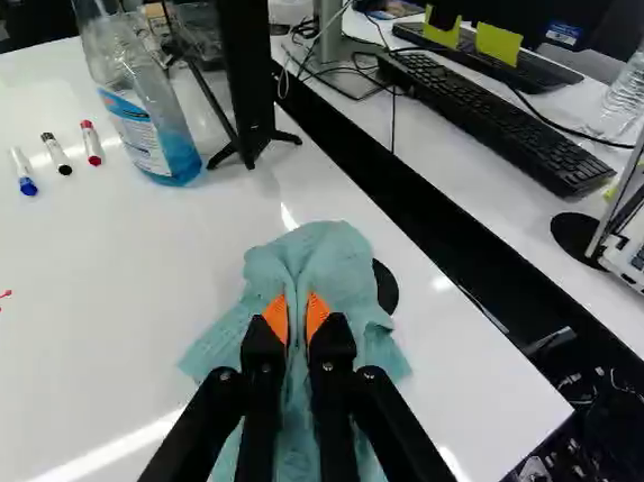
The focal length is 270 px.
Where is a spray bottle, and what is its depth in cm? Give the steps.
Pixel: (155, 126)
Opposite edges: (98, 94), (163, 69)
Size in pixels = sqrt((163 - 98)^2 + (94 - 69)^2) = 70 px
Actual size ≈ 7.7 cm
Depth = focal length * actual size / size in pixels = 270 * 7.7 / 70 = 29.7 cm
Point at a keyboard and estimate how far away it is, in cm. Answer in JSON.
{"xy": [498, 119], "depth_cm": 41.7}
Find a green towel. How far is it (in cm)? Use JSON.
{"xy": [329, 261], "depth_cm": 20.1}
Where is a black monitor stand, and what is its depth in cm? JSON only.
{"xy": [248, 103], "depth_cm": 28.7}
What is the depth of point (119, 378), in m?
0.235
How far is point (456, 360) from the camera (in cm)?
24.4
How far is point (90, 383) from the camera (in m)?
0.233
